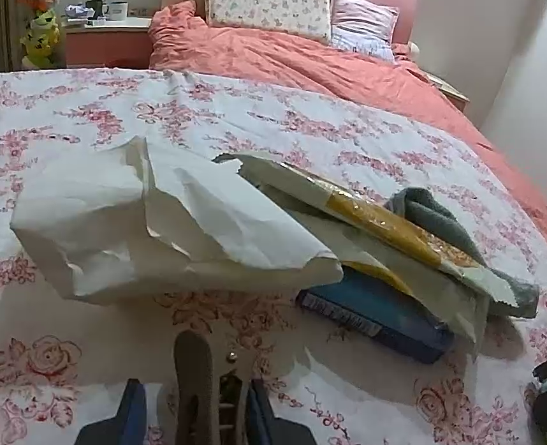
[request] Let me know the depth of the surface at column 170, row 383. [centimetres] Roughly is fine. Spell it out.
[reply] twelve centimetres
[request] Need the camera-distance difference: the surface at column 427, row 110 minus the surface at column 510, row 363. [centimetres] Roughly is fine. Spell it out.
[reply] one hundred thirty-eight centimetres
[request] Looking at this photo, what's the depth of the blue pack (centimetres)? Roughly is fine. Spell it out. It may not be in the frame, in which case answer 'missing'.
[reply] fifteen centimetres
